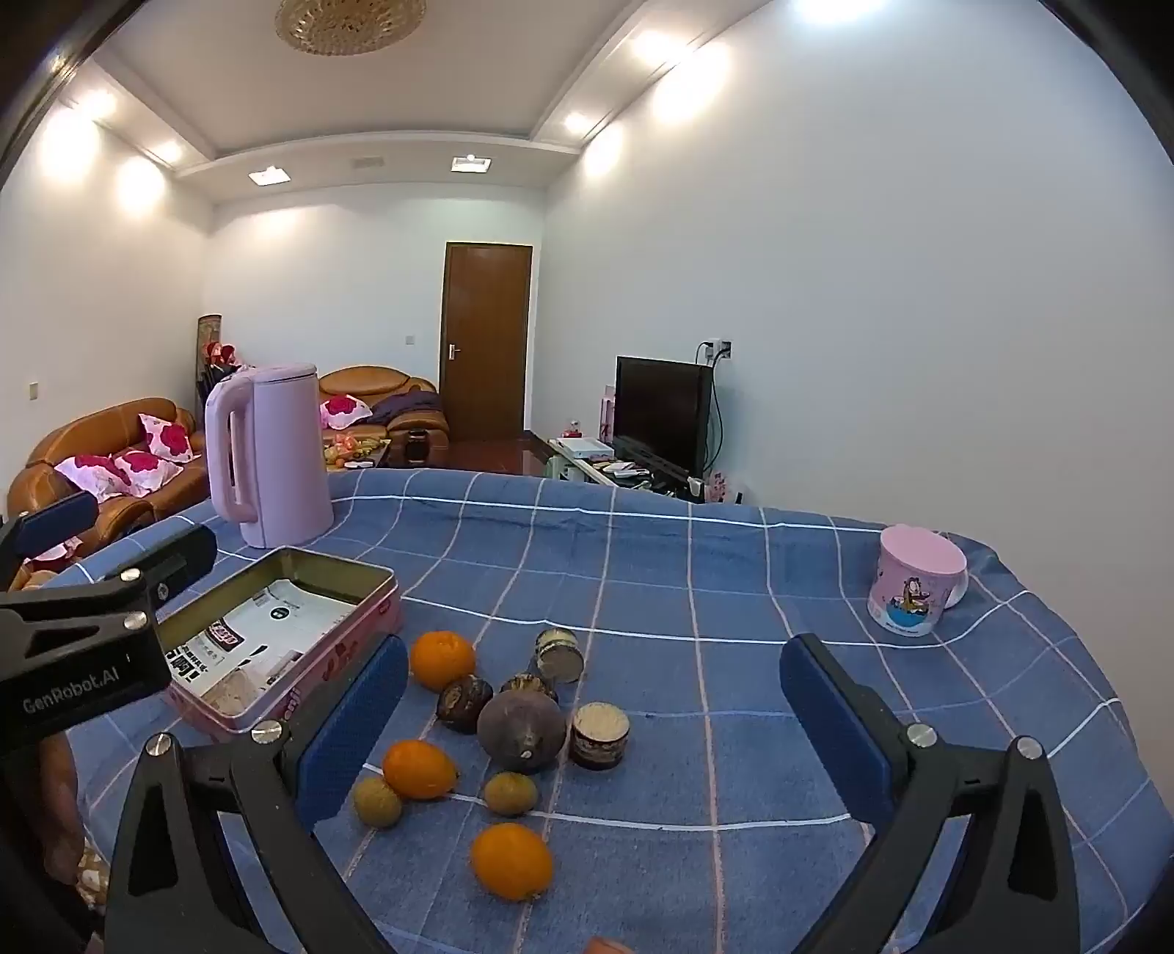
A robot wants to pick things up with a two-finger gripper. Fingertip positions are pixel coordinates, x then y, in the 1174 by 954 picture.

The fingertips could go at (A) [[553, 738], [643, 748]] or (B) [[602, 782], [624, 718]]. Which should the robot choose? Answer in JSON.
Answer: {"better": "B", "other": "blocked"}

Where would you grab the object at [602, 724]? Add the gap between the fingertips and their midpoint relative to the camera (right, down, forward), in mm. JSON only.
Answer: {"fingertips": [[592, 699], [601, 795]], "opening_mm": 78, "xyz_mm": [2, 141, 240]}

